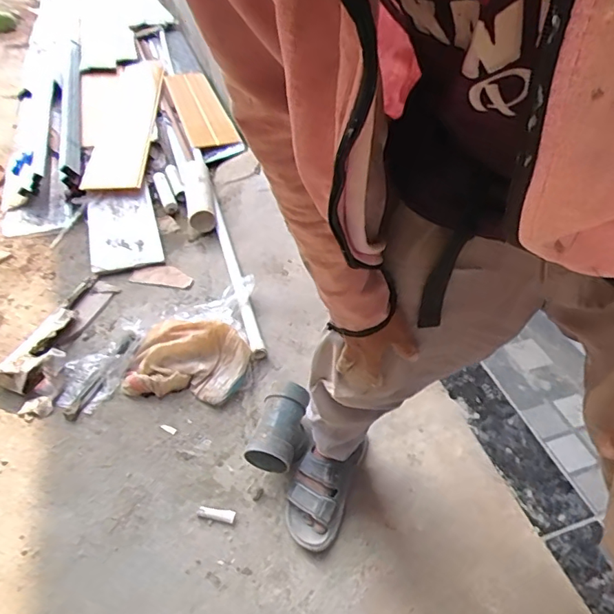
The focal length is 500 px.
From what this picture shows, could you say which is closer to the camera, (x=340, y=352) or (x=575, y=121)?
(x=575, y=121)

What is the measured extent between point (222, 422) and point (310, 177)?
0.938 metres

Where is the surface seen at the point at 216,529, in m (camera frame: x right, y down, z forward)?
(-0.176, 0.434, 0.981)

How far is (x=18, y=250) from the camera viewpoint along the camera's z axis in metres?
1.603

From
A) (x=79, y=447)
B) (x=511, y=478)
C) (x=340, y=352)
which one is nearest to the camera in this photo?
(x=340, y=352)

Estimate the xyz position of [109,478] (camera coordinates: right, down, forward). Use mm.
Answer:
(-414, 359, 1057)

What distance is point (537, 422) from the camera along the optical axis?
1.079 meters

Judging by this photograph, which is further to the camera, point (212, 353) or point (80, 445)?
point (212, 353)

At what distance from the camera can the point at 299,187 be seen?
41.1 centimetres

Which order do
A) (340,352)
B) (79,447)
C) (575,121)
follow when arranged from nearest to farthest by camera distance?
1. (575,121)
2. (340,352)
3. (79,447)

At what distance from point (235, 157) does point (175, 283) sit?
84.2 cm

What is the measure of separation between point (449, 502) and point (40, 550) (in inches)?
30.82

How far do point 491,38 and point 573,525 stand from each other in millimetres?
965

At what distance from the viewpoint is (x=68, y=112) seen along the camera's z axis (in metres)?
2.392

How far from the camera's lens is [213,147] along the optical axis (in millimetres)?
2266

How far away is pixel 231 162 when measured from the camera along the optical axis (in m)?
2.100

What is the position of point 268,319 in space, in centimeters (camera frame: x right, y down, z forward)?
(-10.8, 3.3, 139.4)

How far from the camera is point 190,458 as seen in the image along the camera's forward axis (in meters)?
1.090

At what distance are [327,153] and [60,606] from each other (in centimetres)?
94.7

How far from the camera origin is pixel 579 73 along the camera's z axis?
0.179 meters

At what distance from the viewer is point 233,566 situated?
936 mm

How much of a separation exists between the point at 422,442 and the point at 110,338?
85.4 centimetres

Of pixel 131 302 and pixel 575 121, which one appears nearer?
pixel 575 121
